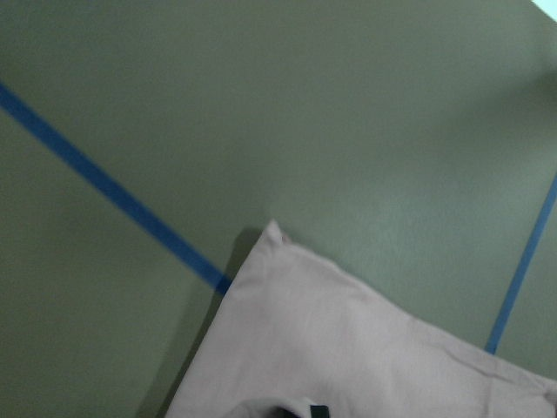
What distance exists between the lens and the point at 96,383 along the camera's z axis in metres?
0.208

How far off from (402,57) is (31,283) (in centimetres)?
30.5

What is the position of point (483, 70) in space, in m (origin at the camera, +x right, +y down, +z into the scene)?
(0.182, -0.126, 0.360)

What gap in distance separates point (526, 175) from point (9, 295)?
393mm

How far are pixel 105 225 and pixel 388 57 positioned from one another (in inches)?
9.69

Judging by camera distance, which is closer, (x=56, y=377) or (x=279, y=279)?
(x=56, y=377)

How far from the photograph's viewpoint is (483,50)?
366 mm

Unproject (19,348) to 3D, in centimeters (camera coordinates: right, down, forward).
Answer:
(-12.9, 6.8, 20.0)

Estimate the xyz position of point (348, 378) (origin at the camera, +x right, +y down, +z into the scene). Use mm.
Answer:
(44, 105, 255)

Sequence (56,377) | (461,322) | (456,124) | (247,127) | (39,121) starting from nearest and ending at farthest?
(56,377)
(39,121)
(247,127)
(461,322)
(456,124)

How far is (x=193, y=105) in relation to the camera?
0.258 meters

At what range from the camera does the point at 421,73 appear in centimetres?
33.3

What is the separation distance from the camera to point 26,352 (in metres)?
0.201

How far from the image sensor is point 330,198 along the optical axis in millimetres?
280

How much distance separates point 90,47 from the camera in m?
0.242

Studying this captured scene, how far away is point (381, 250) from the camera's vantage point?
0.287 metres

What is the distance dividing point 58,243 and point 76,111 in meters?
0.077

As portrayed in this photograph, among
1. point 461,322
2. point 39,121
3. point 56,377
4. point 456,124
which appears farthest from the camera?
point 456,124

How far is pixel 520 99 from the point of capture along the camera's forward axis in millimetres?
371

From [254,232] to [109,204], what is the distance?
0.087m

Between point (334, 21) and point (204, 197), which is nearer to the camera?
point (204, 197)

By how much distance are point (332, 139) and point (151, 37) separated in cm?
13.7

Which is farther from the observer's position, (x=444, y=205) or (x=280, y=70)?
(x=444, y=205)
